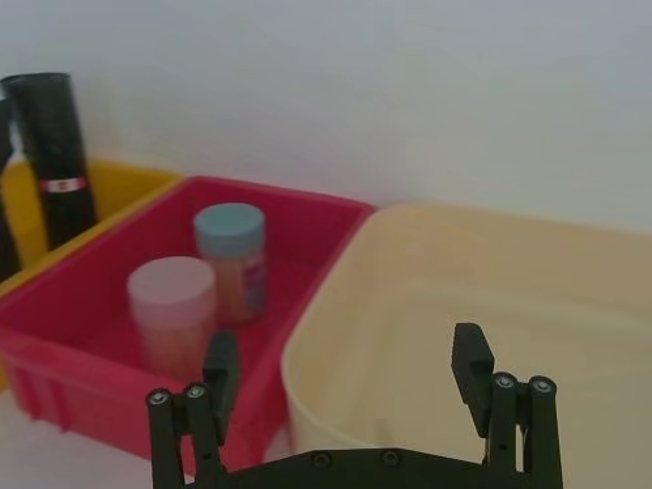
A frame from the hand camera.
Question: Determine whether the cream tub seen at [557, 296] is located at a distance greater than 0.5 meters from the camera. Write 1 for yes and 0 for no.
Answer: 0

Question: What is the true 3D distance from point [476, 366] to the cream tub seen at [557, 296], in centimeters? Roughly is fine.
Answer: about 27 centimeters

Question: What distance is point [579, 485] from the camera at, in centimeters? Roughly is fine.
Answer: about 29 centimeters

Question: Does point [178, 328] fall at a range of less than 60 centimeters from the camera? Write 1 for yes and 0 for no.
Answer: 1

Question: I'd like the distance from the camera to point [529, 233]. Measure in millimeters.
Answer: about 385 millimeters

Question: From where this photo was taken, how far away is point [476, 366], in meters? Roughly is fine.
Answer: about 0.16 meters

